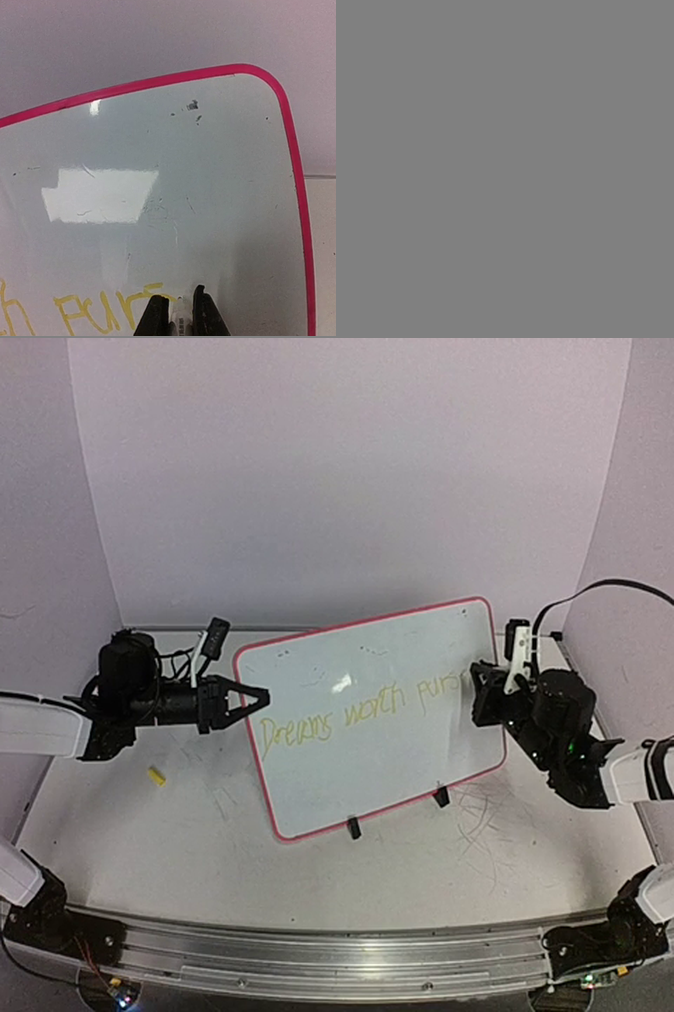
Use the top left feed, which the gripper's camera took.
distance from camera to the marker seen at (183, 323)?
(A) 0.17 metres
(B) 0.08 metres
B
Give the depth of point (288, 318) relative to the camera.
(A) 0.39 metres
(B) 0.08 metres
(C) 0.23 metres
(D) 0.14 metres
D
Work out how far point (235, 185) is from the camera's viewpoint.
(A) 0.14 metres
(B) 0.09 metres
A
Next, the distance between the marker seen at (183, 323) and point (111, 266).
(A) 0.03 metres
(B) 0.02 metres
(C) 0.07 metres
C
